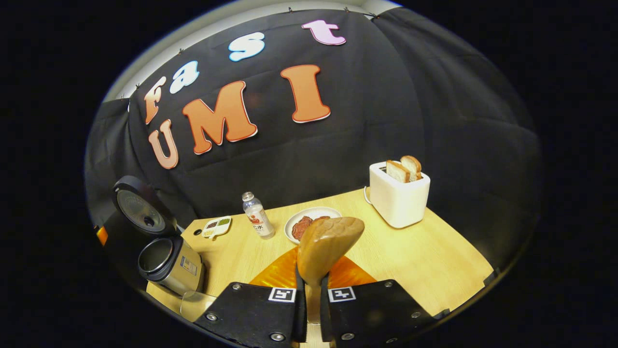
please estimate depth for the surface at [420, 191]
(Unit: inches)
12.5 inches
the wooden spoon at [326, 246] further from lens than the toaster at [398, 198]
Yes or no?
No
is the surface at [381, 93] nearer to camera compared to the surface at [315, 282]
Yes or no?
No
